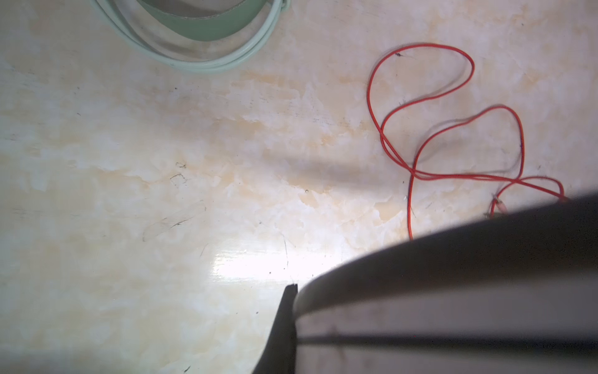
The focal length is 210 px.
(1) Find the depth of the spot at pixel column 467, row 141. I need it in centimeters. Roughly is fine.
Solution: About 31 cm.
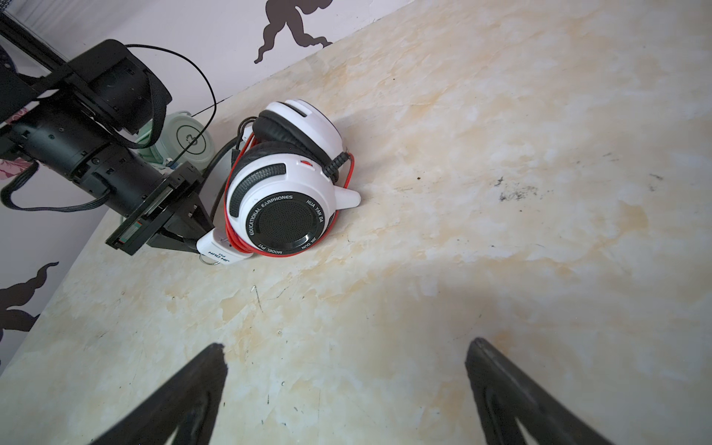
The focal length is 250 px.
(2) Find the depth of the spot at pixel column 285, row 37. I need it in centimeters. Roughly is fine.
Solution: About 55 cm.
